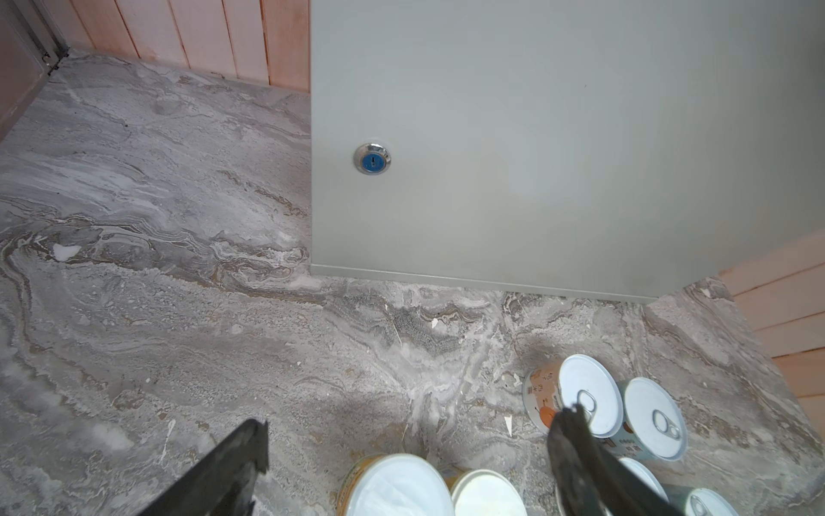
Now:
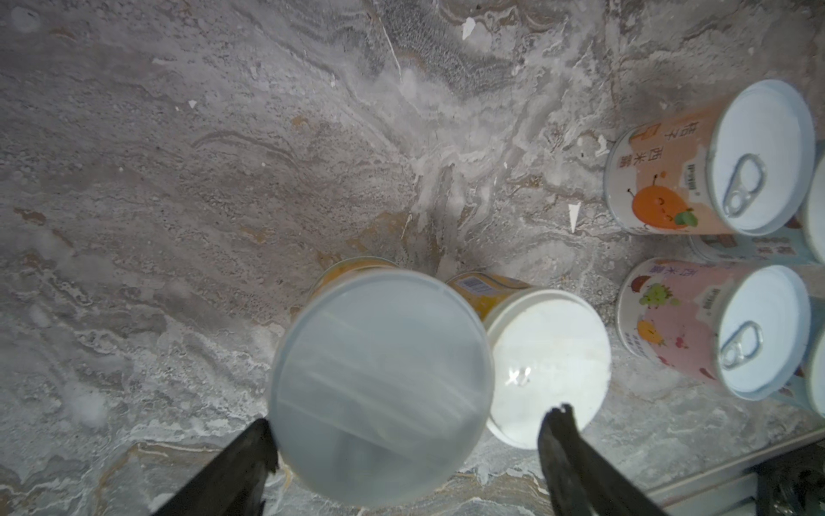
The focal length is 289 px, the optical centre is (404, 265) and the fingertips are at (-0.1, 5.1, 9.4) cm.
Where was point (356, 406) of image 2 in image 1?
out of view
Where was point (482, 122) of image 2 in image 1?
[445, 368]
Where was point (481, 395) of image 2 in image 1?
out of view
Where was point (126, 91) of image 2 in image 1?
[269, 358]
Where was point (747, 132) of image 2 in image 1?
[576, 379]
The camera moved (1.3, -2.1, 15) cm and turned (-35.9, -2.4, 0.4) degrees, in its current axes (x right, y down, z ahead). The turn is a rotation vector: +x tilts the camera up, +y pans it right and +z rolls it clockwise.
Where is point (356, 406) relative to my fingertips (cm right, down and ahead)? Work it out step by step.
Match in image 1: out of view, so can't triangulate
Estimated depth ≈ 9.0 cm
Right of the camera ≈ -1.5 cm
Down from the camera ≈ 4.1 cm
Offset = (right, down, depth) - fingertips = (-1.5, 4.1, 9.0) - (-0.1, 5.1, 9.4) = (-1.4, -1.0, -0.4) cm
Between the fingers? maybe
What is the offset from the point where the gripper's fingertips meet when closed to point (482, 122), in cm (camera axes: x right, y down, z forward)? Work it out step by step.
Match in image 1: (445, 368)
Lens distortion: small, but non-square pixels can throw off triangulation
Estimated depth ≈ 18.1 cm
Right of the camera ≈ 4.9 cm
Down from the camera ≈ -8.4 cm
Offset = (right, down, depth) - fingertips = (4.9, -8.4, 18.1) - (-0.1, 5.1, 9.4) = (5.0, -13.5, 8.7) cm
Between the fingers? no
